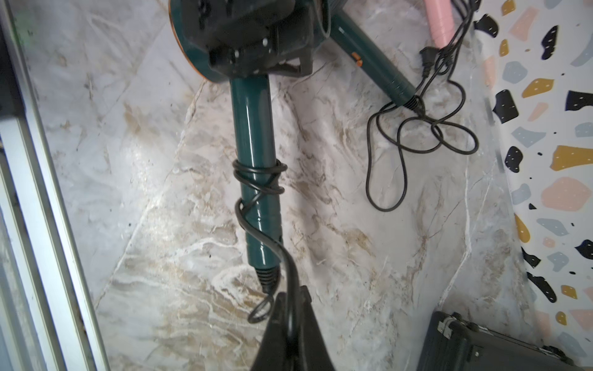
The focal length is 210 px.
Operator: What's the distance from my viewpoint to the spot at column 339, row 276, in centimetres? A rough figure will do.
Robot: about 33 cm
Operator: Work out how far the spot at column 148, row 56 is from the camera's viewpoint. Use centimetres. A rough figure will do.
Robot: about 28 cm
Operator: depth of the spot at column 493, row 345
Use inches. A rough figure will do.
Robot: about 13 in
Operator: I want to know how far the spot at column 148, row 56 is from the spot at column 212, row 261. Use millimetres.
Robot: about 278 mm
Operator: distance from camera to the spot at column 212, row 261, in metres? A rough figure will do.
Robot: about 0.30 m
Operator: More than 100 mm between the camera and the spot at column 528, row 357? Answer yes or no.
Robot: yes
